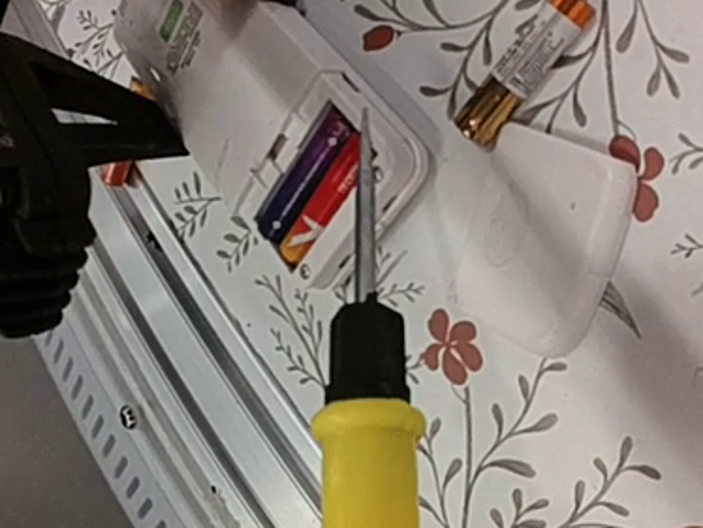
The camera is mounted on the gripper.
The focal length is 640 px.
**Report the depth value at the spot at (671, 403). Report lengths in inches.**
About 5 in.

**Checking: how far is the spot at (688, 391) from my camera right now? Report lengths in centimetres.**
Around 13 cm.

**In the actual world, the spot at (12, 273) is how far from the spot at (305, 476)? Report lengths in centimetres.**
They're about 14 cm apart.

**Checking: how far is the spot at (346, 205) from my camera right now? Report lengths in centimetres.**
It's roughly 16 cm from the lens.

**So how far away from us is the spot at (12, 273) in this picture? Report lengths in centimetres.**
Roughly 9 cm.

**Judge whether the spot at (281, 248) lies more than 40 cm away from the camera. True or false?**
false

